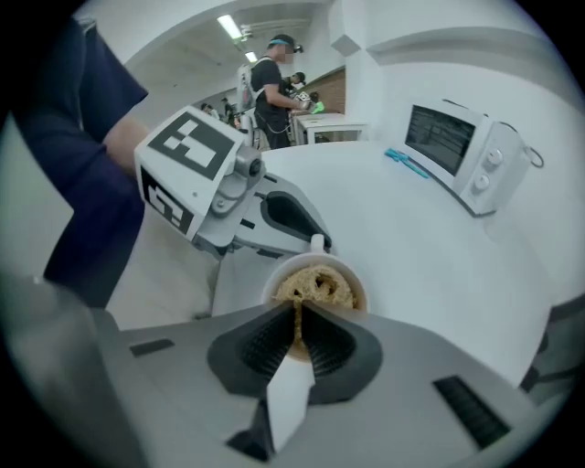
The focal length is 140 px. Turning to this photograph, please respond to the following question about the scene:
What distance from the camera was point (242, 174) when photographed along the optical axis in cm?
10.9

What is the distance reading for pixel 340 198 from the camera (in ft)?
1.041

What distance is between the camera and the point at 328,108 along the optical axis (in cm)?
203.4

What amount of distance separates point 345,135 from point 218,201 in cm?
195.5

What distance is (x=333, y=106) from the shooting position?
1877 millimetres

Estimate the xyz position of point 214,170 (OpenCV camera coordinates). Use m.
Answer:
(-0.058, -0.043, 0.082)

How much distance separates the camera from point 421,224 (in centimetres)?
23.8

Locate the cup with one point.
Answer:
(356, 279)

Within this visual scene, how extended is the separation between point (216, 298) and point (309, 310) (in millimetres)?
189

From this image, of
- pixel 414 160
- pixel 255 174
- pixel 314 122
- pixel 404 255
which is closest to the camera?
pixel 255 174

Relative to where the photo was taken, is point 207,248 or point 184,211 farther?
point 207,248

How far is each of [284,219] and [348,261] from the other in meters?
0.127

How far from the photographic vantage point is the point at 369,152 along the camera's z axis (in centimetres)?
49.4

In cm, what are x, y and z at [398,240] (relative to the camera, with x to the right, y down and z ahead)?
(18.9, 1.7, 22.4)

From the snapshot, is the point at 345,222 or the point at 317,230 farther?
the point at 345,222

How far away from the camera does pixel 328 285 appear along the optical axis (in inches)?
4.61

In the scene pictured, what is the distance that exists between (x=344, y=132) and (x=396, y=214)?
1.779m

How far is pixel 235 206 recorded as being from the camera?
111 millimetres
